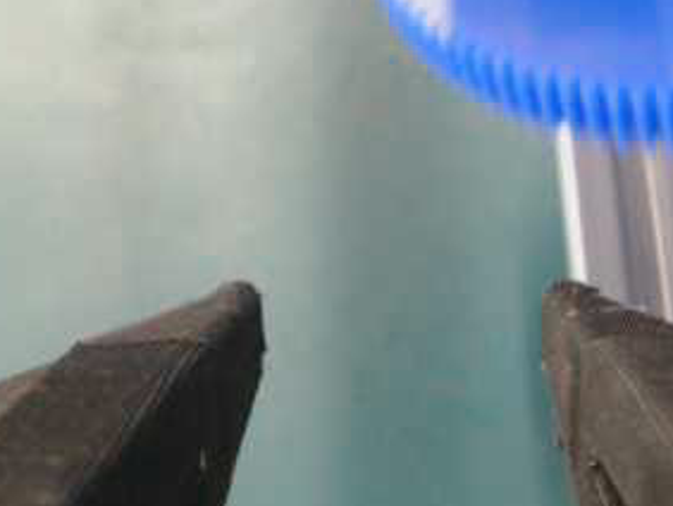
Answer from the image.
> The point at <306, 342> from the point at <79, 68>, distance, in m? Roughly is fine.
0.10 meters
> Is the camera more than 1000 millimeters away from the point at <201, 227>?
no
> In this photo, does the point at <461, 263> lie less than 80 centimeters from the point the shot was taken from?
yes
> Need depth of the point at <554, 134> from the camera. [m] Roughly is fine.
0.39 meters
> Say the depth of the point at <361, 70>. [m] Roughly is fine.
0.40 meters
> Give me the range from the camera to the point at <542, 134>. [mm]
386 millimeters
